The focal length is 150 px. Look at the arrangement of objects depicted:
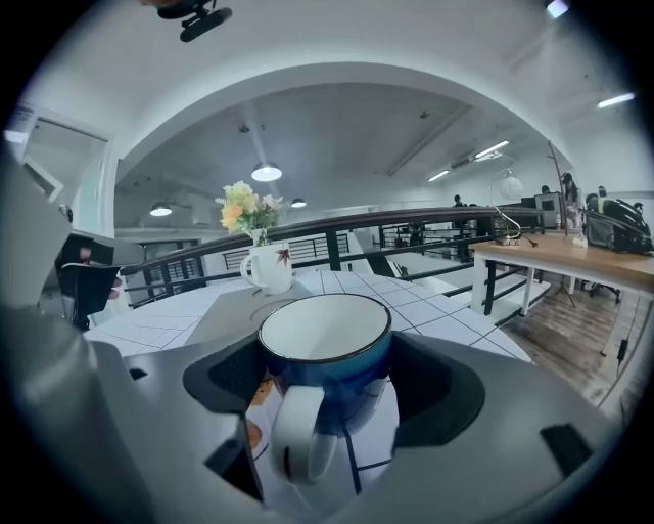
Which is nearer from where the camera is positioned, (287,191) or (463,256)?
(463,256)

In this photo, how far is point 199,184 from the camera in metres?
3.221

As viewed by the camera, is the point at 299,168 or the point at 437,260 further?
the point at 299,168

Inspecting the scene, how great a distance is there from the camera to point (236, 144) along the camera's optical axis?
2.398 metres

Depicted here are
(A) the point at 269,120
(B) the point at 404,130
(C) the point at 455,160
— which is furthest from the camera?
(C) the point at 455,160

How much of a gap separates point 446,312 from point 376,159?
4.937m

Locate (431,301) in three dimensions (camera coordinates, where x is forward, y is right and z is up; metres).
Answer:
(0.248, 0.190, -0.077)

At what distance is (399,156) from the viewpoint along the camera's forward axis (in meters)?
3.819

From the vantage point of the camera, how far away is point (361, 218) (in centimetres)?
82.0

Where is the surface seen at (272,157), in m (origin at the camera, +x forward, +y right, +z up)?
(3.180, -1.328, 2.433)

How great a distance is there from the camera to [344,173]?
4332 mm

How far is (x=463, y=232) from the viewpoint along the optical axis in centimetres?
233.7

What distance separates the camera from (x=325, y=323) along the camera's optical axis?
86 millimetres

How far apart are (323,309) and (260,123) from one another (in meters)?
3.371

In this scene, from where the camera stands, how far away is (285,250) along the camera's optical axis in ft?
0.921

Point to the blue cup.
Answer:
(324, 352)

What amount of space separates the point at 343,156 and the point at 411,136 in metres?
1.808

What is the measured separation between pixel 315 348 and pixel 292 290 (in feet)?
0.717
